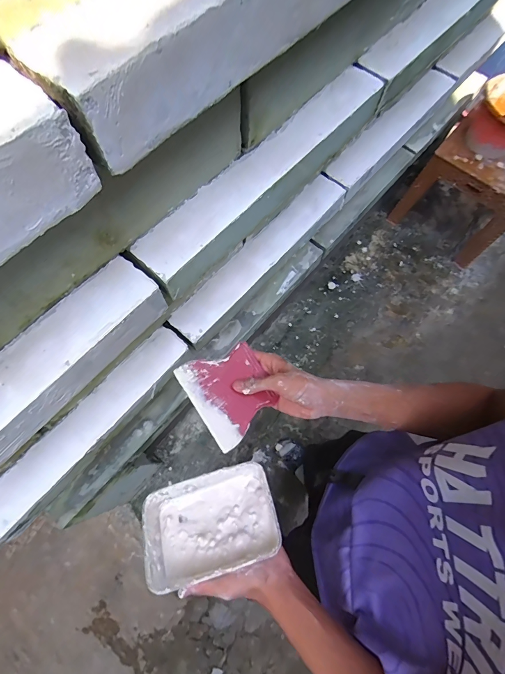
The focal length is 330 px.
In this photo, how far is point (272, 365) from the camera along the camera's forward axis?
45.9cm

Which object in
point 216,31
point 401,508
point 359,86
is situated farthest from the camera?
point 359,86

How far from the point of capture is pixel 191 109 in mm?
315

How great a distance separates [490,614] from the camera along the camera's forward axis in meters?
0.27

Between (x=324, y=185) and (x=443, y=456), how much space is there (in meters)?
0.79

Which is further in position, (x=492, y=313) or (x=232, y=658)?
(x=492, y=313)

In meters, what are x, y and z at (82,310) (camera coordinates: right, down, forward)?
(-0.248, -0.039, 0.470)

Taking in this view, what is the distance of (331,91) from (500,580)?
764mm

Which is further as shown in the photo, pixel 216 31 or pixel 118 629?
pixel 118 629

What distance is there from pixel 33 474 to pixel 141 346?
33.1 cm

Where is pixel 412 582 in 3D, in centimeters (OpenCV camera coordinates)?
(17.3, 26.4, 35.9)

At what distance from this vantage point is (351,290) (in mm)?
1669

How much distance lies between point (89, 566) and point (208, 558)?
1.25 metres

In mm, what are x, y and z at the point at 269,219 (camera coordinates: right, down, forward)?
(45, -313, 868)

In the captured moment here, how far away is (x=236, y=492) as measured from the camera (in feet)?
1.52

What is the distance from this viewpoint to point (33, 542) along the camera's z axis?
1309mm

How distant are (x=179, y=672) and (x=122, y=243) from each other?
60.14 inches

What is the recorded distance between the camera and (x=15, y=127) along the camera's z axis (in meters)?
0.22

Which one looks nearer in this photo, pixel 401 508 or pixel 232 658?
pixel 401 508

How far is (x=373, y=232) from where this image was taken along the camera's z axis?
69.95 inches

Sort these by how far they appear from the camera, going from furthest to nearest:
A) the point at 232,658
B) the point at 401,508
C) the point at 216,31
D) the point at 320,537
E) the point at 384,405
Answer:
the point at 232,658 > the point at 320,537 > the point at 384,405 > the point at 401,508 > the point at 216,31

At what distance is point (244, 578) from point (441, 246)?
1.86 meters

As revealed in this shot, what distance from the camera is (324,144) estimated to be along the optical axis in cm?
61.2
